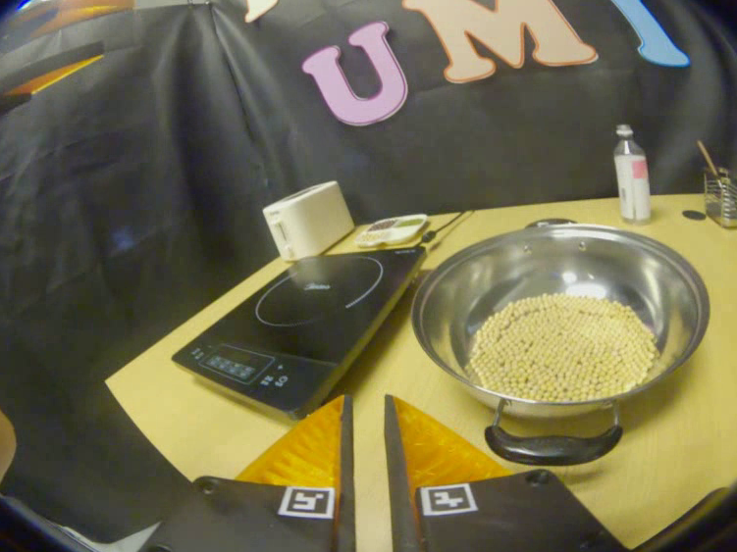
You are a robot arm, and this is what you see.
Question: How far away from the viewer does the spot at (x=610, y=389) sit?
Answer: about 178 millimeters

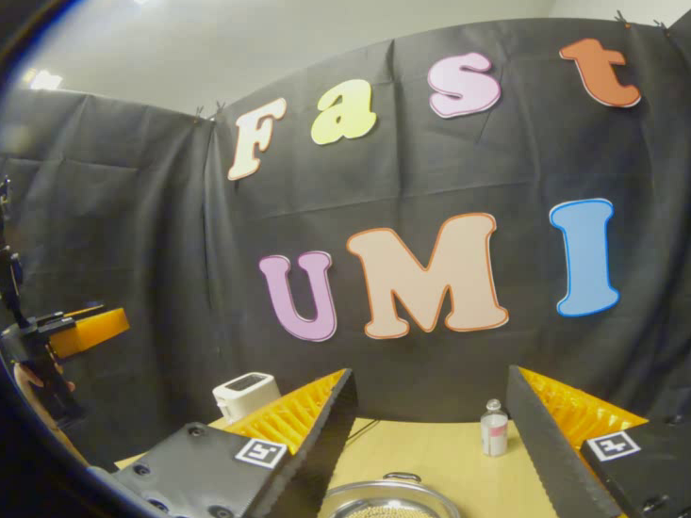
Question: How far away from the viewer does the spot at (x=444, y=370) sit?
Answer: about 699 millimeters

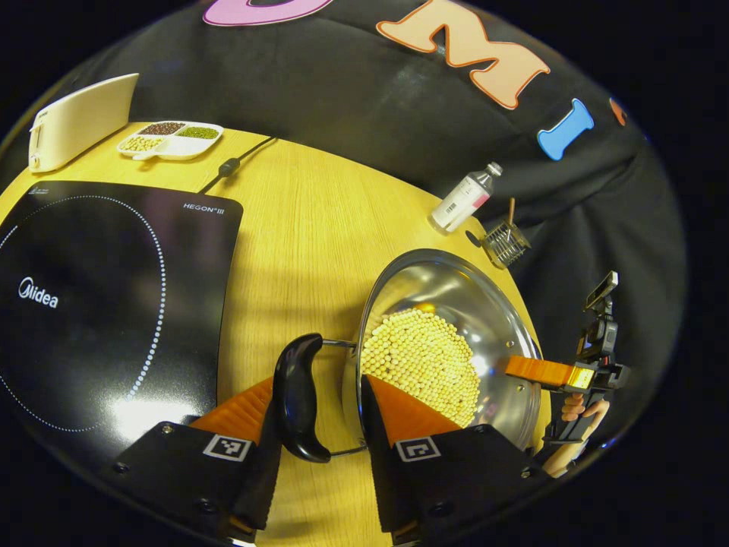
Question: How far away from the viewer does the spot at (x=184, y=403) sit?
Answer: about 77 millimeters

